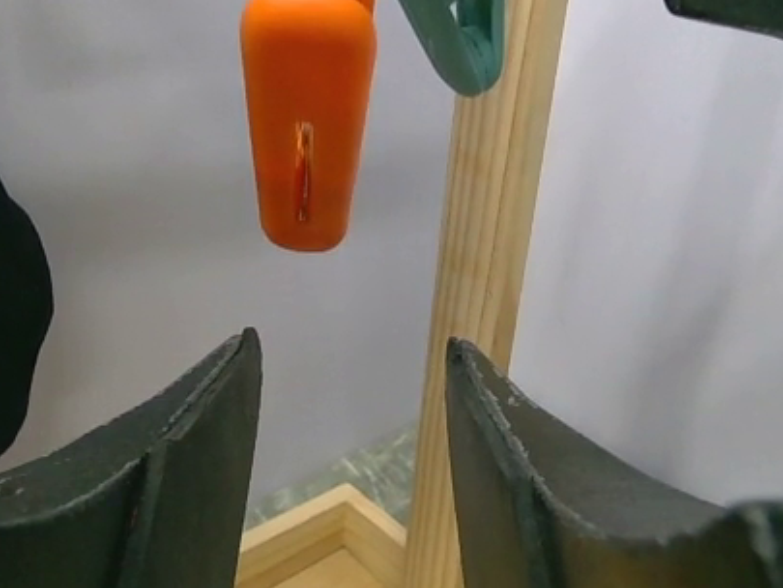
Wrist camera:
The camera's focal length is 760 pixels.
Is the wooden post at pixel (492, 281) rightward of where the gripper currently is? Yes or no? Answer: Yes.
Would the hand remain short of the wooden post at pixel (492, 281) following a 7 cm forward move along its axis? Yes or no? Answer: Yes.
